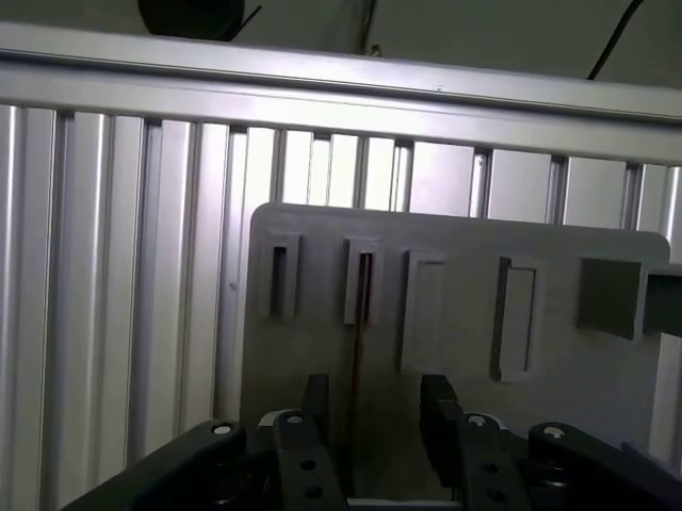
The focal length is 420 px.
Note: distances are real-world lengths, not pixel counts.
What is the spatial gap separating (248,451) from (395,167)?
146 millimetres

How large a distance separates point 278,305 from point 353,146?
0.083 metres

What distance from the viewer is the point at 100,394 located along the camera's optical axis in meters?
0.200

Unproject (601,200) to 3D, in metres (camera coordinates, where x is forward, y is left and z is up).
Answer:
(0.209, -0.130, 0.030)

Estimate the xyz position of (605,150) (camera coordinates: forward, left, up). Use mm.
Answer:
(210, -133, 55)

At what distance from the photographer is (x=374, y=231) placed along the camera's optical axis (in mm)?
195

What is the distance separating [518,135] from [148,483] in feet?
0.674

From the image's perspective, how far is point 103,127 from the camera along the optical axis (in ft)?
0.637

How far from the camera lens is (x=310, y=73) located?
198mm

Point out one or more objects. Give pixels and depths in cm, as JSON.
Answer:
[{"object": "grey tray", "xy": [457, 234], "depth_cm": 19.8}]

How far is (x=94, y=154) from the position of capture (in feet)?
0.638

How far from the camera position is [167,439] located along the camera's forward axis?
0.664ft

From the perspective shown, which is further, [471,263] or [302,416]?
[471,263]

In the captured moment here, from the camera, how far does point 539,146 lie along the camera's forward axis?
20.7 cm

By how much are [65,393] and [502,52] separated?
113.0 centimetres

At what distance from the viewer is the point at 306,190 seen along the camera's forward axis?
7.93 inches
